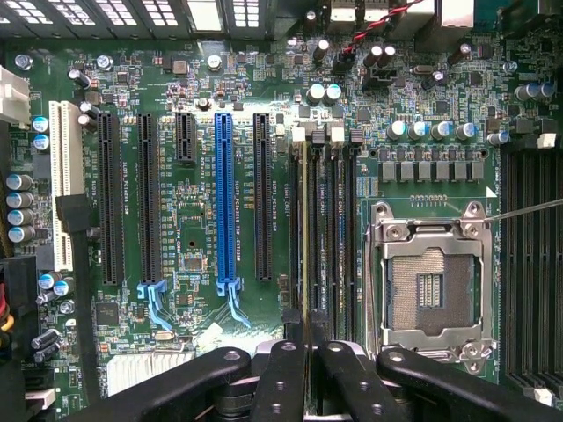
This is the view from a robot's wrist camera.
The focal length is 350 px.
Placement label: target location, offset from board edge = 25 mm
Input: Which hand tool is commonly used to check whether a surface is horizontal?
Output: A spirit level
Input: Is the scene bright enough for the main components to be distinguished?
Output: Yes, the scene is bright enough for the main components to be distinguished.
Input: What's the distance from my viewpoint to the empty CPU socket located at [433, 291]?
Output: 0.199 m
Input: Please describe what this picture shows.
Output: The picture shows a green computer circuit board with slots, connectors and many small components, viewed from above with a black gripper at the bottom edge.
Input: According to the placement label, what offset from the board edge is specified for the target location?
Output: The specified offset from the board edge is 25 mm.
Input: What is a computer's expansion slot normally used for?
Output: Connecting add-on cards
